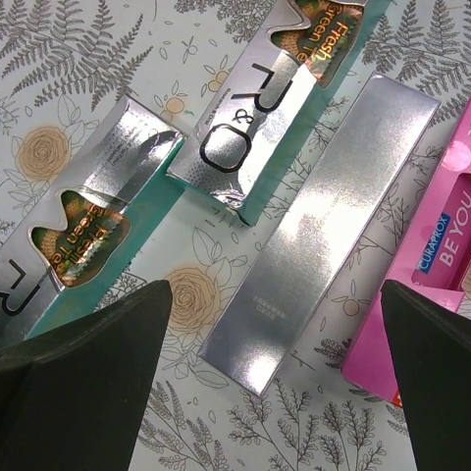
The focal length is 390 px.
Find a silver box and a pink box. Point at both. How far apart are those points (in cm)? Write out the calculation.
Silver box: at (322, 221), depth ≈ 18.5 cm
Pink box: at (464, 211), depth ≈ 19.7 cm
Offset in the image plane ≈ 7.5 cm
Depth offset = 19.7 - 18.5 = 1.2 cm
Straight-line distance = √(offset in the image plane² + depth offset²) = √(7.5² + 1.2²) = 7.6 cm
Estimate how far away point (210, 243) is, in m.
0.24
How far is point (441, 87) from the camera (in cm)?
23.3
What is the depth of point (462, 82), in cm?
23.2
